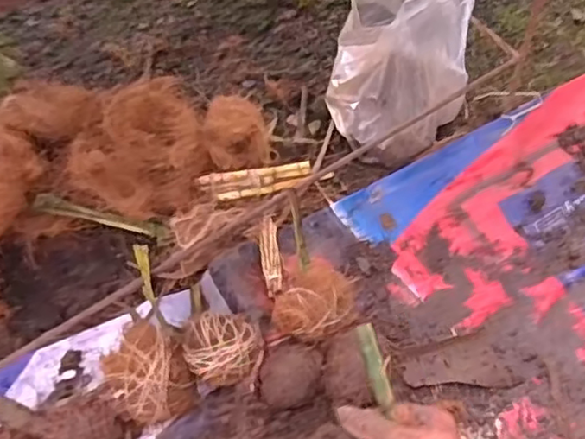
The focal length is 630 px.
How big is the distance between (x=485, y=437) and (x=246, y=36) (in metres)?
0.686

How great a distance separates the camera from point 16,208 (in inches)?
30.30

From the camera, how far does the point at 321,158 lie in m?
0.872

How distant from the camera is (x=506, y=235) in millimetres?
781

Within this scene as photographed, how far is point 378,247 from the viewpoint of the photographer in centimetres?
79.2

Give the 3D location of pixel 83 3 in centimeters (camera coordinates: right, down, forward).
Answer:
(-33.4, -35.1, 106.7)

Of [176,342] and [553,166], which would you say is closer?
[176,342]

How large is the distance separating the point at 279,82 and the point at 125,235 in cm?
31.3

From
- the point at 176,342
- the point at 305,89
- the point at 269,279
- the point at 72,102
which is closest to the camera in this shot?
the point at 176,342

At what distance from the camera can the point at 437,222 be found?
0.810 metres

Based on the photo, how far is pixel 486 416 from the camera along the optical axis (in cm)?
68.2

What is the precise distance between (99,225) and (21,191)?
95mm

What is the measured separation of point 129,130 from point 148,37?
0.849 ft

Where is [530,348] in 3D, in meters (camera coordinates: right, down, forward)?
(0.281, 0.154, 0.719)

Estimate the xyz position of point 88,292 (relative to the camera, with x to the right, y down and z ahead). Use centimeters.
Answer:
(-23.3, 8.4, 78.1)

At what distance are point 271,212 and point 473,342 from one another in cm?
28.9

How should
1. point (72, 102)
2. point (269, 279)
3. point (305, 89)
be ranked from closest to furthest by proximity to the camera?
point (269, 279)
point (72, 102)
point (305, 89)

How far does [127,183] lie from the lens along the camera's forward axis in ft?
2.613

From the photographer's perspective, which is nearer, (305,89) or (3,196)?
(3,196)

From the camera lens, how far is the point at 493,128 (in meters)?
0.827

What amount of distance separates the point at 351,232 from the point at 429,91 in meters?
0.206

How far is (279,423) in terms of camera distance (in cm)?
67.5

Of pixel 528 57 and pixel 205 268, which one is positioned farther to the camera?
pixel 528 57
